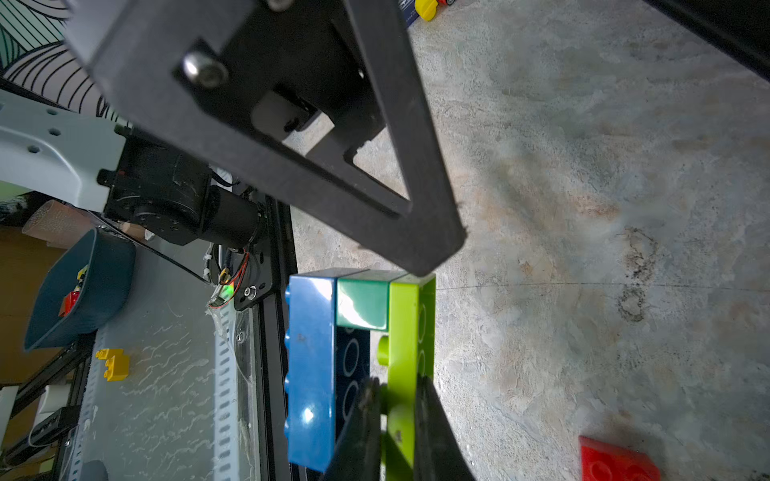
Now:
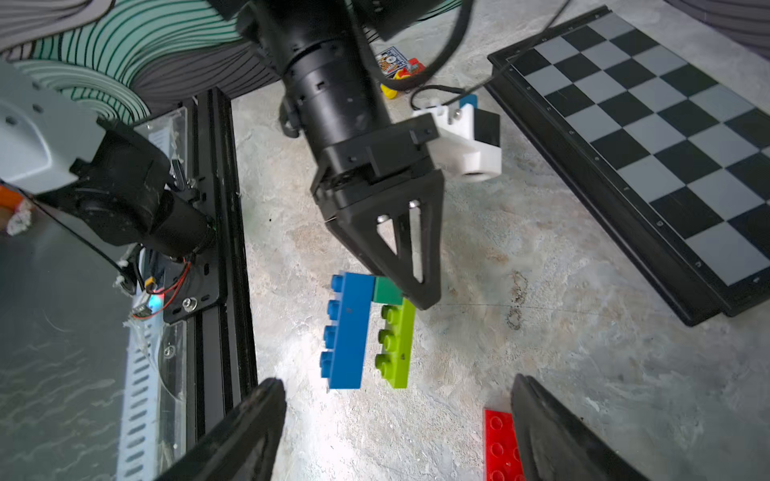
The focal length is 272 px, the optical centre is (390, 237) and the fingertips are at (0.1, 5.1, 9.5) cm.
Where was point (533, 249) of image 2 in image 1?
[667, 188]
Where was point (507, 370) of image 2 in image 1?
[620, 385]
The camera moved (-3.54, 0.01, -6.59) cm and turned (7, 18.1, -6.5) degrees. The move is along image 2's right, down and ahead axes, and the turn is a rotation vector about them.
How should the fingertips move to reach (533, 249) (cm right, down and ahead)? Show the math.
In image 1: (667, 188)
Lens distortion: small
Without the rotation = (667, 188) rotated by (-7, -18.1, 6.5) degrees = (531, 249)
Parallax in x = 531 - 533 = -2 px, too small to triangulate
Depth by eye: about 28.0 cm
Right of the camera = (x - centre x) * depth / focal length = (533 - 390) * 28.0 / 272 = 14.7 cm
Down from the camera = (y - centre y) * depth / focal length = (249 - 237) * 28.0 / 272 = 1.2 cm
From the fingertips = (right, down, depth) - fingertips = (14.7, 1.2, 28.0) - (0.1, 5.1, 9.5) = (14.6, -3.9, 18.5) cm
If I closed now, would that point be between the fingertips? no
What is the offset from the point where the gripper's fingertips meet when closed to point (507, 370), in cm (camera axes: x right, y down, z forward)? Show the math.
In image 1: (620, 385)
Lens distortion: small
Without the rotation = (620, 385) rotated by (-7, -18.1, 6.5) degrees = (495, 418)
Parallax in y = 418 - 370 = 48 px
Pixels from centre = 418 - 237 = 181 px
Depth = (focal length * move down - pixels from centre * move ahead) / parallax = (272 * 0.01 - 181 * (-6.59)) / 48 = (2.72 - (-1192.79)) / 48 = 1195.51 / 48 = 24.9 cm
Right of the camera: about 10.6 cm
Down from the camera: about 11.4 cm
From the fingertips = (right, down, depth) - fingertips = (10.6, 11.4, 24.9) - (0.1, 5.1, 9.5) = (10.5, 6.3, 15.4) cm
If I closed now, would that point be between the fingertips? no
